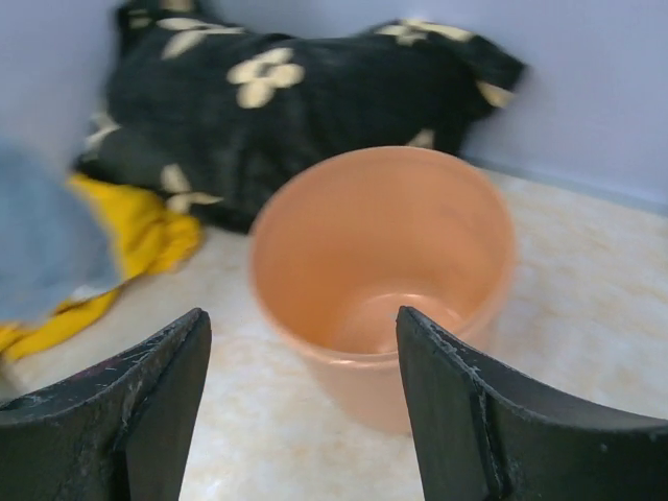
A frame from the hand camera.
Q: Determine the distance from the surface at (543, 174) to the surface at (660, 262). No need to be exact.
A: 21 centimeters
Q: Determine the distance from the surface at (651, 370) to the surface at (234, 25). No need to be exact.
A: 81 centimeters
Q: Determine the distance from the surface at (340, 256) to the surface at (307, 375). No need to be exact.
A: 17 centimeters
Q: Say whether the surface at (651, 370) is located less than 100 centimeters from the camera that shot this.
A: Yes
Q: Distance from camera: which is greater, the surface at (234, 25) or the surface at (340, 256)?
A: The surface at (234, 25)
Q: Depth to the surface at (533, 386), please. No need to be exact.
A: 9 centimeters
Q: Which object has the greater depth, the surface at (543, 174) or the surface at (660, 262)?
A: The surface at (543, 174)
